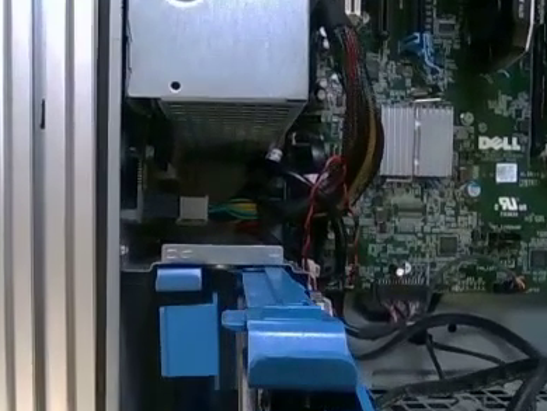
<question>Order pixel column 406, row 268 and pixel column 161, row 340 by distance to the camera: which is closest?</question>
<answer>That would be pixel column 161, row 340.</answer>
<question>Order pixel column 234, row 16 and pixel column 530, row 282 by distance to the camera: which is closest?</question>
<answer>That would be pixel column 234, row 16.</answer>
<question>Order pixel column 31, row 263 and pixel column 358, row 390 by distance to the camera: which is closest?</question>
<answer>That would be pixel column 358, row 390.</answer>
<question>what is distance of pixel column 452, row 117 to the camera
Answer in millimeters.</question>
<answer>341 mm from the camera.</answer>
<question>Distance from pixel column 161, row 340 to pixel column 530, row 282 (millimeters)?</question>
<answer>About 254 mm, straight-line.</answer>
